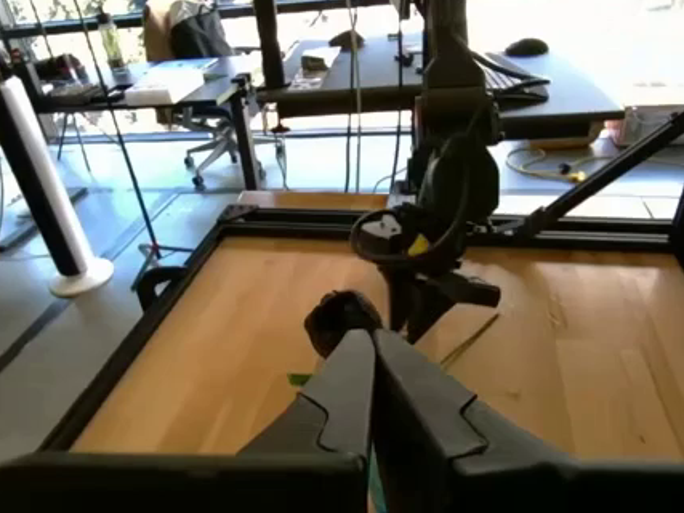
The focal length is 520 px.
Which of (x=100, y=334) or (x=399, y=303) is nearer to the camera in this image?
(x=399, y=303)

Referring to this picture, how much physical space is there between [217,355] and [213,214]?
7.476 feet

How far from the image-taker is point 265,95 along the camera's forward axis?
114.5 centimetres

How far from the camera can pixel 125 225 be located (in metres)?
2.831

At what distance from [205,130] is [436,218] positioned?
2.934 m

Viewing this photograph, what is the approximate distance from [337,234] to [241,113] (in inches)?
61.72

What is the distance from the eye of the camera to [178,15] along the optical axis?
2.681 metres

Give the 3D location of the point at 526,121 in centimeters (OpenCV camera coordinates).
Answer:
(39.2, -28.9, 113.4)

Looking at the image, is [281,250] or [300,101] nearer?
[281,250]

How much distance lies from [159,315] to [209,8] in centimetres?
253.8

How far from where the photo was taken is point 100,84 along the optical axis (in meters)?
2.138

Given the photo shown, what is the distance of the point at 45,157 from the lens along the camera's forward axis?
208.0cm

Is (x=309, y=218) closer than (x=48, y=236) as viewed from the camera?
Yes

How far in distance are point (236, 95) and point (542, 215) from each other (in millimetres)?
1665

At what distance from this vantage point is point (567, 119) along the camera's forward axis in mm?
1126

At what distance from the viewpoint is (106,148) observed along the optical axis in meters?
3.691

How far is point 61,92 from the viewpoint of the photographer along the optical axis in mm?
2089

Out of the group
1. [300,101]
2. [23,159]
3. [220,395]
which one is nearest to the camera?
[220,395]

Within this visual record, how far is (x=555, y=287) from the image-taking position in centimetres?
72.7

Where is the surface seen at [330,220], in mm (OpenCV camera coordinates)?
(-21, -62, 907)

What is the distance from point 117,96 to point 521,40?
1.486m

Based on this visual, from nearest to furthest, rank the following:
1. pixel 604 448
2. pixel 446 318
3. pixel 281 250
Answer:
pixel 604 448 → pixel 446 318 → pixel 281 250

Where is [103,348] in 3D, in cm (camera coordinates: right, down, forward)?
(-95.2, 36.7, 200.6)
